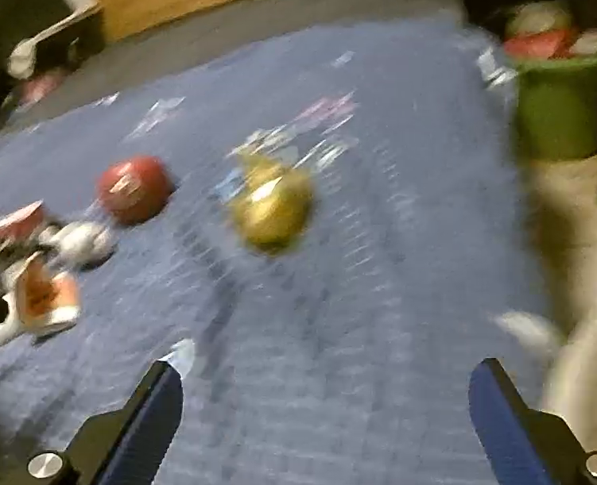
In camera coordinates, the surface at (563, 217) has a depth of 45 in.
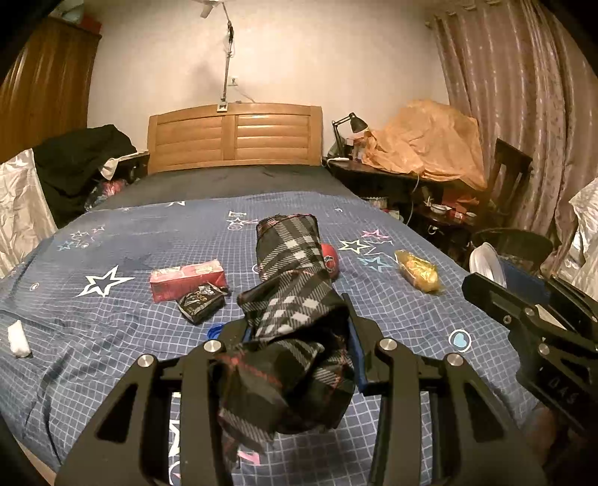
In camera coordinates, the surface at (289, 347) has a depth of 3 in.
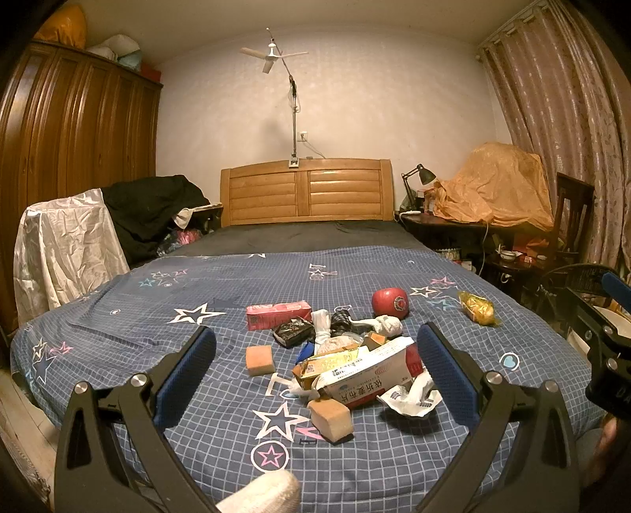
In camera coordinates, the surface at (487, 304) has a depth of 15 in.
